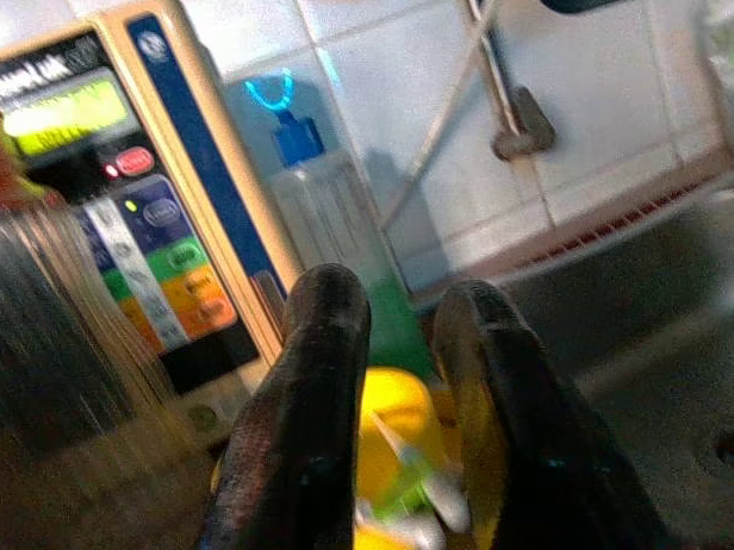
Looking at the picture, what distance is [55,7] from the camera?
43.0cm

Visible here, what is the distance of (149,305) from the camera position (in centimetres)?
29.4

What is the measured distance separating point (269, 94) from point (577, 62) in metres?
0.343

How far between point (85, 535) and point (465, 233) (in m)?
0.424

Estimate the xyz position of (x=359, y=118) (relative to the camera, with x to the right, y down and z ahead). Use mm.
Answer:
(-8, -159, 487)

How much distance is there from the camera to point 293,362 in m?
0.069

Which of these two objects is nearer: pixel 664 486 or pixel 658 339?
pixel 664 486

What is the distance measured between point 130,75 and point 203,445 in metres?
0.227

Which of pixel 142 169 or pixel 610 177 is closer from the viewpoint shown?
pixel 142 169

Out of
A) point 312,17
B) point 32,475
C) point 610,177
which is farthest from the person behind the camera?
point 610,177

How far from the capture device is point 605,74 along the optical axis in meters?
0.547

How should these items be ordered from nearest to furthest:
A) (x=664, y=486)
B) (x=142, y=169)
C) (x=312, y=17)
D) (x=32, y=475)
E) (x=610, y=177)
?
(x=32, y=475), (x=142, y=169), (x=664, y=486), (x=312, y=17), (x=610, y=177)

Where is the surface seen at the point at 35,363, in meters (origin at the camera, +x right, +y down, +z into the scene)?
(-0.162, 0.043, 0.234)

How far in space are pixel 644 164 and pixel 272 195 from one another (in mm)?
489

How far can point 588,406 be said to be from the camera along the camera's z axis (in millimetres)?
66

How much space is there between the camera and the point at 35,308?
0.751ft

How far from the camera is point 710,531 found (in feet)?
1.113

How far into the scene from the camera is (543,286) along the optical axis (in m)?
0.468

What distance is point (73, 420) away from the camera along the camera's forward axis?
24.7 centimetres

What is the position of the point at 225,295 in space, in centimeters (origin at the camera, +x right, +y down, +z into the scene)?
(-8.9, 1.3, 30.4)

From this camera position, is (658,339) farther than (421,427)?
Yes

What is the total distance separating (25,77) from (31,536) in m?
0.235

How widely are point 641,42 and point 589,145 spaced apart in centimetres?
13.3
